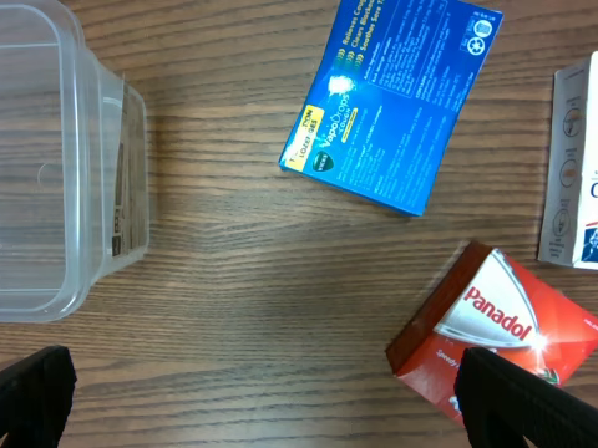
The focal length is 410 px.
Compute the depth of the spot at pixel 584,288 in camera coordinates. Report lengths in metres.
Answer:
I'd say 0.250 metres.
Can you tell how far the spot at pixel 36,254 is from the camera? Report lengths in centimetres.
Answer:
Roughly 25.7 centimetres from the viewpoint.
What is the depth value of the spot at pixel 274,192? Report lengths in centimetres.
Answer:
It's 25.1 centimetres away.
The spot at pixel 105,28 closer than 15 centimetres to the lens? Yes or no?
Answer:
no
